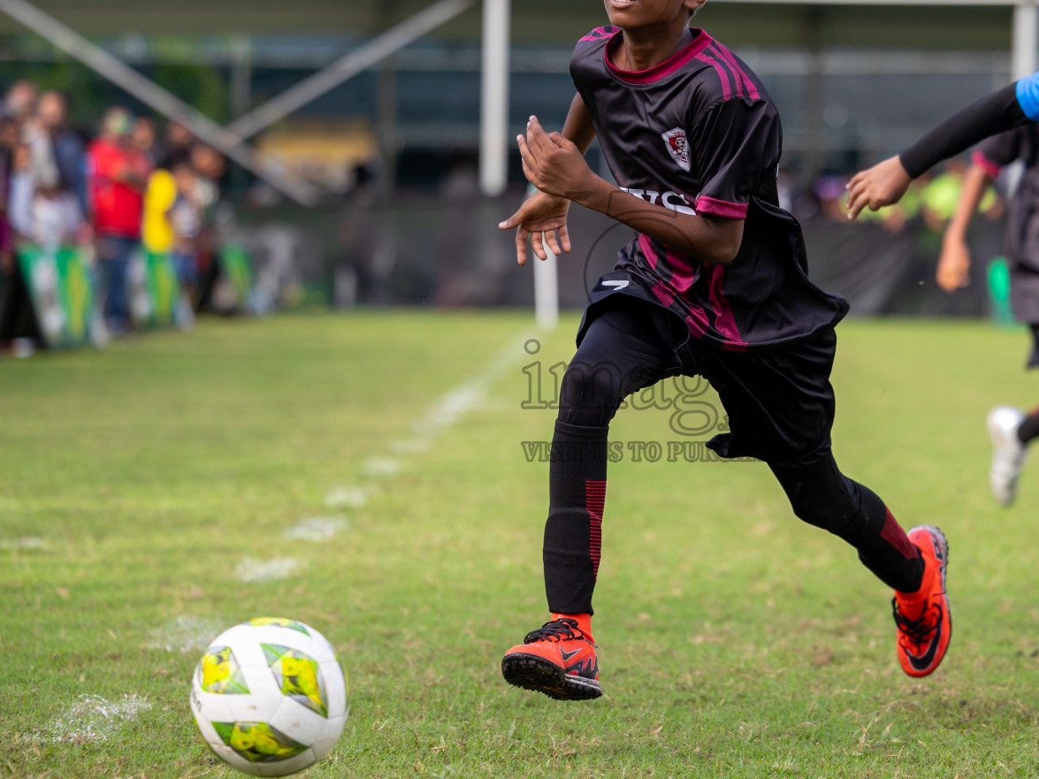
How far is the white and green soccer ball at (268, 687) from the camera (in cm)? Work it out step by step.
Edges: (268, 616), (268, 777)
Real size ≈ 30.7 cm
Size in the image = 777 − 616 = 161 px
Focal length ≈ 2750 px
Distance = focal length × real size ÷ size in the image = 2750 × 30.7 ÷ 161 = 524.4 cm
